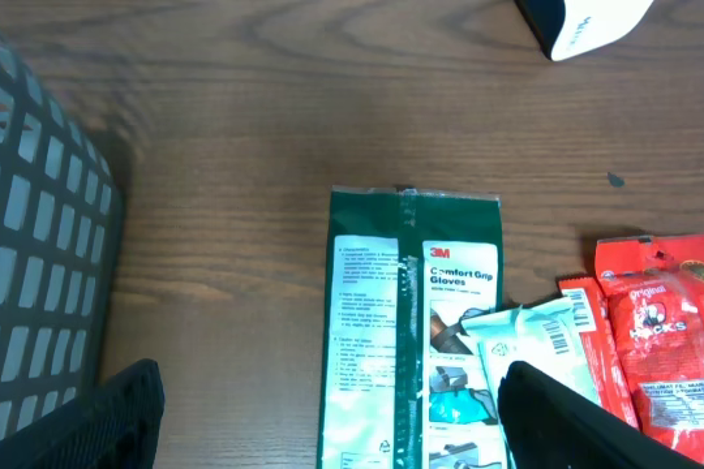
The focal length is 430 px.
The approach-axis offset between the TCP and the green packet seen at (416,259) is 21.8 centimetres.
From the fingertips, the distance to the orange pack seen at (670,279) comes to 32.6 centimetres.
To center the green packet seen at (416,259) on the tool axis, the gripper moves 6.9 centimetres right and 9.1 centimetres down.
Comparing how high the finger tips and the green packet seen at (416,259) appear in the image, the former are lower.
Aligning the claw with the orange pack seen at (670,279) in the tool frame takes 24.9 centimetres right and 9.1 centimetres down.
